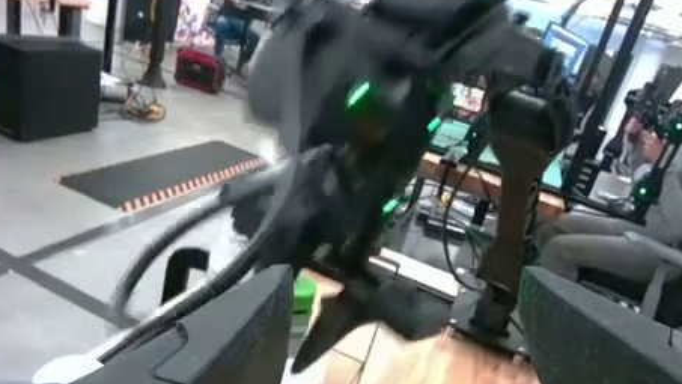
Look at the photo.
[request] Please tell me the depth of pixel (618, 360) as seen from the camera. Roughly is fine.
[reply] 0.07 m
[request] Please tell me the depth of pixel (23, 38) as seen from the camera. Roughly is fine.
[reply] 3.07 m
[request] Please tell me the depth of pixel (390, 383) as seen from the camera. Roughly is fine.
[reply] 0.60 m
[request] Please tell me the depth of pixel (194, 259) as seen from the camera. Roughly is fine.
[reply] 0.69 m
[request] Please tell me the depth of pixel (550, 332) as seen from the camera. Roughly is fine.
[reply] 0.09 m
[request] Please tell me the depth of pixel (648, 332) as seen from the camera. Roughly is fine.
[reply] 0.07 m
